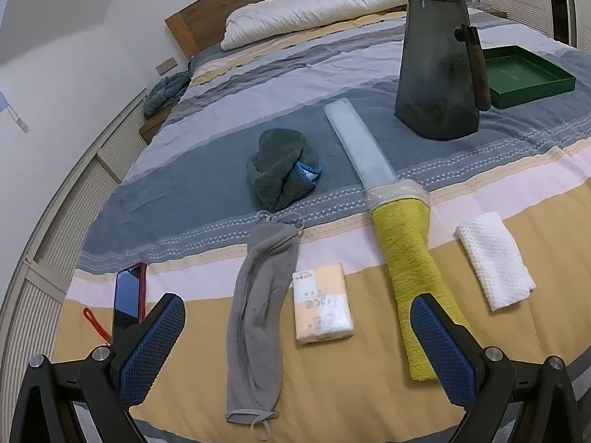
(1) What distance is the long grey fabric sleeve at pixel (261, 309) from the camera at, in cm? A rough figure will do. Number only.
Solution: 26
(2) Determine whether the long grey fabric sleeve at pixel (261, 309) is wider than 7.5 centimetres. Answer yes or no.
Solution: No
